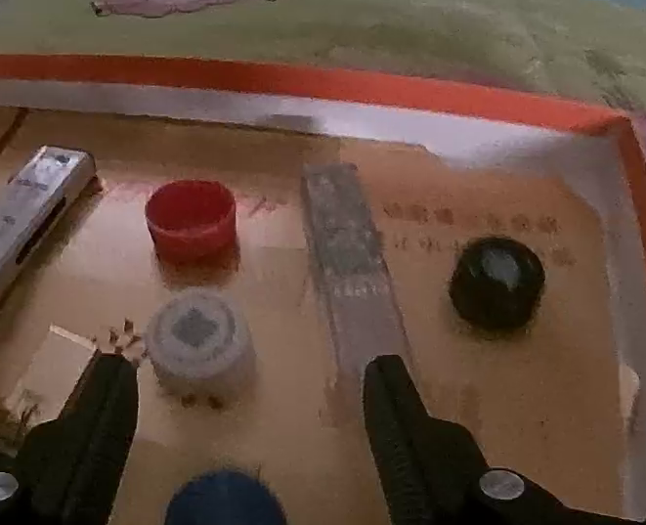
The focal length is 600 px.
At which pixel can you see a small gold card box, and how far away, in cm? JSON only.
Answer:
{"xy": [62, 369], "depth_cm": 15.0}

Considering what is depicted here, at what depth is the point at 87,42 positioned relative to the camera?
0.293m

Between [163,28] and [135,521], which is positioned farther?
[163,28]

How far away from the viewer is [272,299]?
18.8 centimetres

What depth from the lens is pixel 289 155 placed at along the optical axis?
0.751 ft

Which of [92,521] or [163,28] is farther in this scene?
[163,28]

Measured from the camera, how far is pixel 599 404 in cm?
16.5

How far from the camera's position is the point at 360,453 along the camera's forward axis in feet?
0.520

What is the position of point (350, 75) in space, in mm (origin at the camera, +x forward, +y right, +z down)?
(216, 11, -68)

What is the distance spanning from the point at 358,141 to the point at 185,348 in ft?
0.370

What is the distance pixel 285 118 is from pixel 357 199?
0.062 meters

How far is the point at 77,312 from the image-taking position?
0.600 ft

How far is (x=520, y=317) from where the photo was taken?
17.8 cm

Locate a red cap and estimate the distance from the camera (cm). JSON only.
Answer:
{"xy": [191, 219], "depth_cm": 19.7}

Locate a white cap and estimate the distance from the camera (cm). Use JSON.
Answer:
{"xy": [197, 341], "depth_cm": 16.5}

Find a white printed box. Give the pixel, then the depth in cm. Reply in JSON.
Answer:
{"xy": [12, 222], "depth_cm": 18.9}

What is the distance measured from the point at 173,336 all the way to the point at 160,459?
0.114ft

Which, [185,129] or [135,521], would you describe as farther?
[185,129]

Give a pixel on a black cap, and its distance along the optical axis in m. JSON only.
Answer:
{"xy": [498, 282], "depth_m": 0.178}

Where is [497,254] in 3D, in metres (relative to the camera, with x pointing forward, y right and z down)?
(0.183, 0.055, -0.002)

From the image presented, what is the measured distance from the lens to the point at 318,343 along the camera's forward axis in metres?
0.178

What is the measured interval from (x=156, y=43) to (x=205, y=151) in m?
0.099

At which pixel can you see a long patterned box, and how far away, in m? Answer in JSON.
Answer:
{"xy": [350, 272], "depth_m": 0.168}
